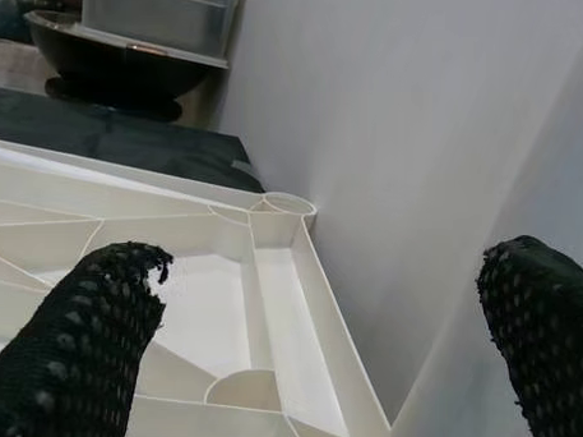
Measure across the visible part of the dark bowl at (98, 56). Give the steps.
Real span ≈ 28.5 cm
Endpoints: (31, 32), (188, 90)
Span in the image = √((188 − 31)² + (90 − 32)²) = 167 px
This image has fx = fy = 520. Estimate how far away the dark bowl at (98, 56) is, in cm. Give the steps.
Distance = focal length × real span ÷ span in the image = 520 × 28.5 ÷ 167 = 88.7 cm
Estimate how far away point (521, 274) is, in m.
0.087
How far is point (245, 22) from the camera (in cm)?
85.4
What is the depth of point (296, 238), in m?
0.454
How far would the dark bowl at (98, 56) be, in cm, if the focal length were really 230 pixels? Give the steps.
Distance = focal length × real span ÷ span in the image = 230 × 28.5 ÷ 167 = 39.3 cm
